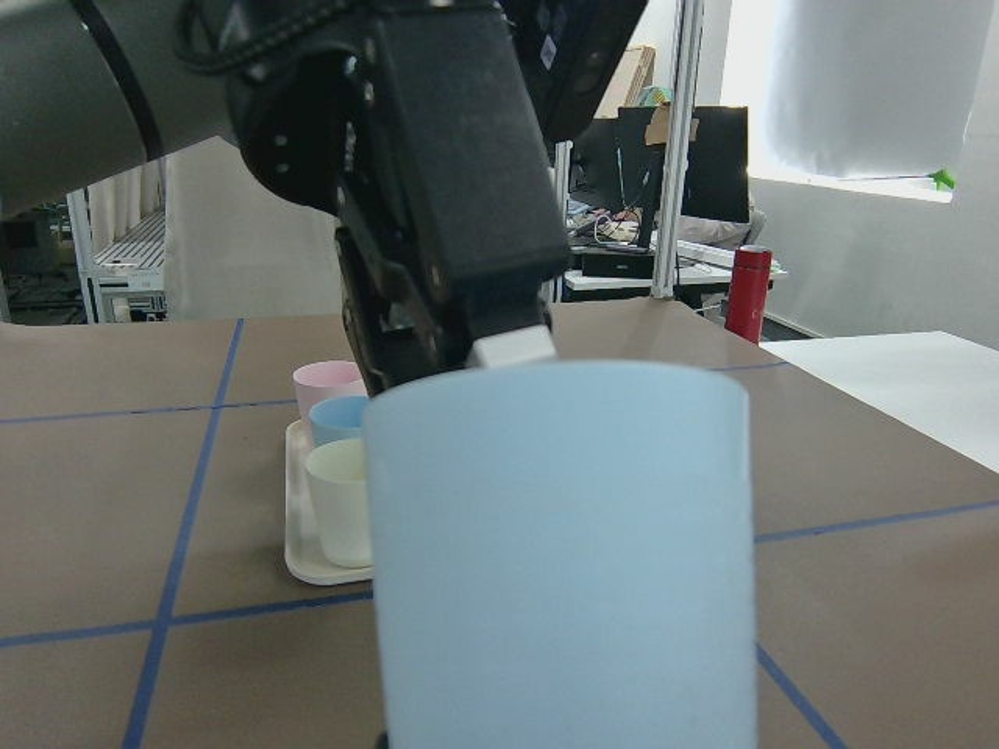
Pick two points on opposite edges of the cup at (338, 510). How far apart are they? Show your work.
Physical size: about 10.2 cm
Edges: (333, 441), (342, 566)
Apparent size = sqrt((342 - 333)^2 + (566 - 441)^2) = 125 px
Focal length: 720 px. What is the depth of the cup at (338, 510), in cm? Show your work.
Depth = focal length * physical size / apparent size = 720 * 10.2 / 125 = 58.8 cm
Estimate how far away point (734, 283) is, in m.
1.289
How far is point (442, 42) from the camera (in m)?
0.202
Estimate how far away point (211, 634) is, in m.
0.500
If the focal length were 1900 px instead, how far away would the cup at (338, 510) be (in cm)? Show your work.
Depth = focal length * physical size / apparent size = 1900 * 10.2 / 125 = 155.0 cm
